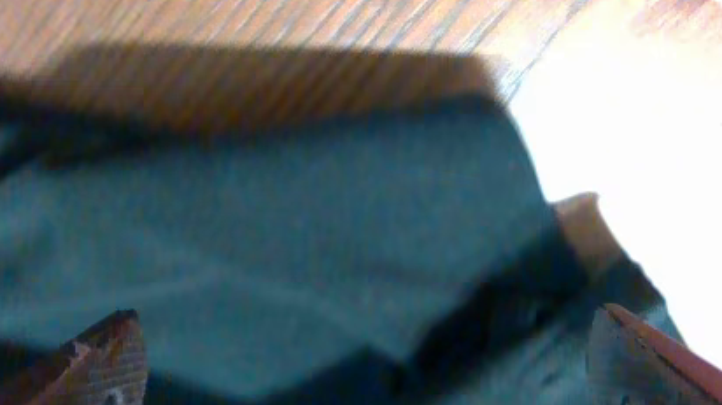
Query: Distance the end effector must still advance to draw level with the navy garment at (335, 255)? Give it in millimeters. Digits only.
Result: 70
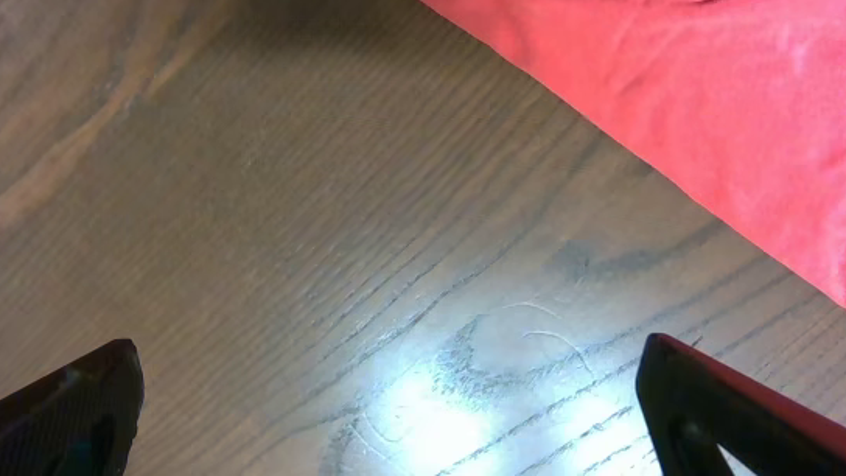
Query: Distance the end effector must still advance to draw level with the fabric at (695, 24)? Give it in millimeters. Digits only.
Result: 151
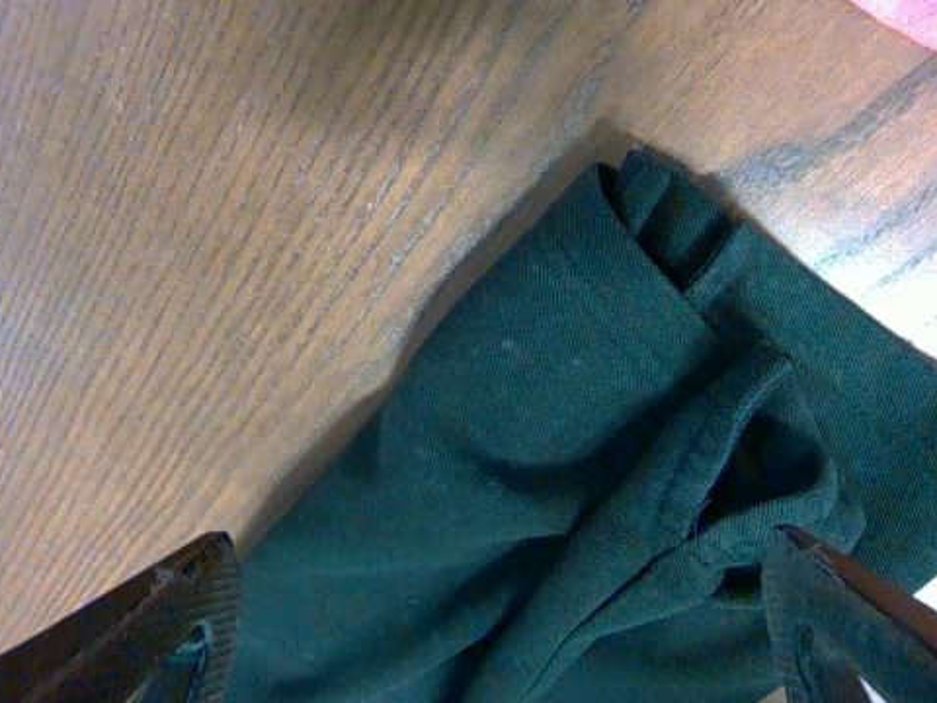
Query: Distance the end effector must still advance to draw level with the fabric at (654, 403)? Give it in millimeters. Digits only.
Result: 66
